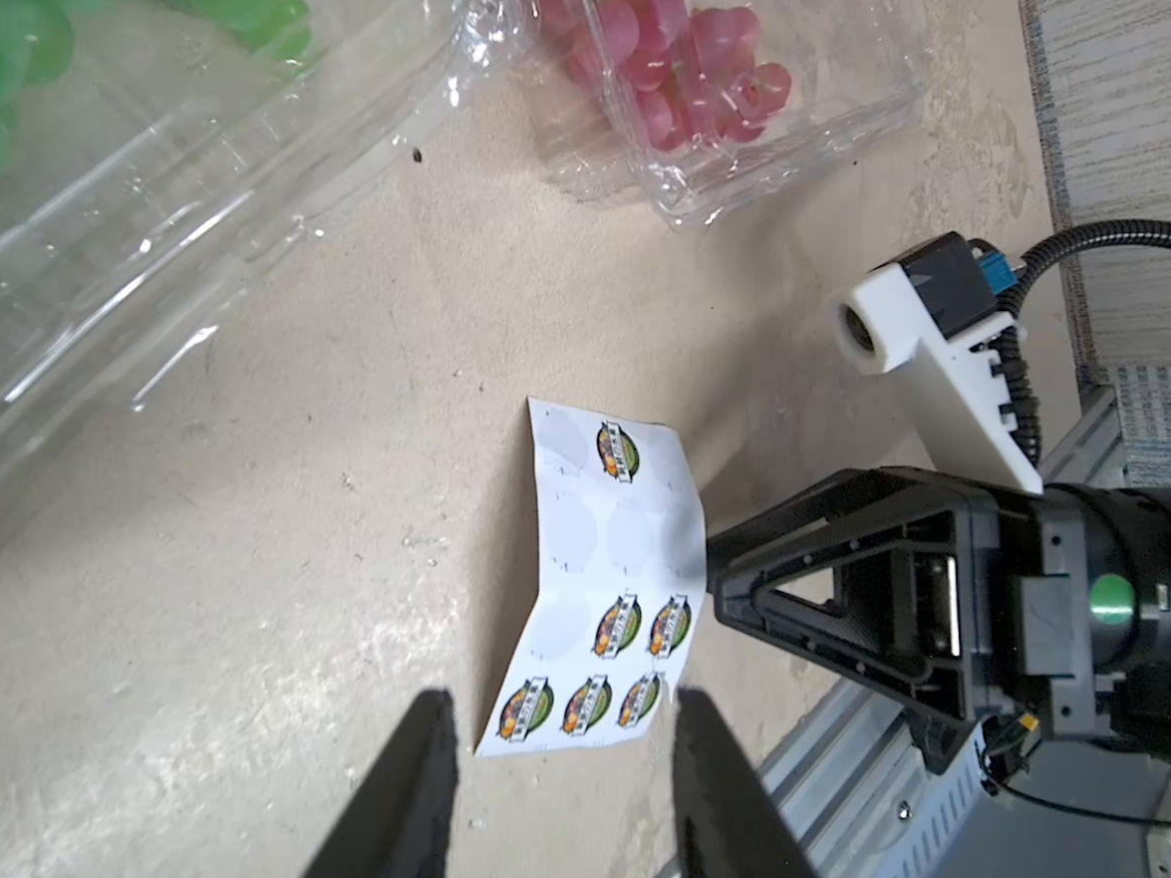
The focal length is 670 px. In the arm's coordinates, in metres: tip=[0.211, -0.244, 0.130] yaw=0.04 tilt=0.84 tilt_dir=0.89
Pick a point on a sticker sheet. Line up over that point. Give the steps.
Sticker sheet: pixel (597, 661)
Going straight down, the gripper lands at: (324, 584)
Gap right in the picture: about 0.089 m
Gap up in the picture: about -0.034 m
Picture right, in the arm's axes = (cos(yaw), sin(yaw)) = (cos(0.04), sin(0.04)) = (0.999, 0.040)
Picture up, in the arm's axes = (-sin(yaw), cos(yaw)) = (-0.040, 0.999)
Move = gap right * picture right + gap up * picture up = 0.089 * (0.999, 0.040) + (-0.034) * (-0.040, 0.999) = (0.090, -0.030) m
New position = tip + move = (0.211, -0.244) + (0.090, -0.030) = (0.301, -0.274) m
Distance to move = sqrt(0.090^2 + (-0.030)^2) = 0.095 m
Already lined up (within 0.02 m)? 0.095 >= 0.02, so no
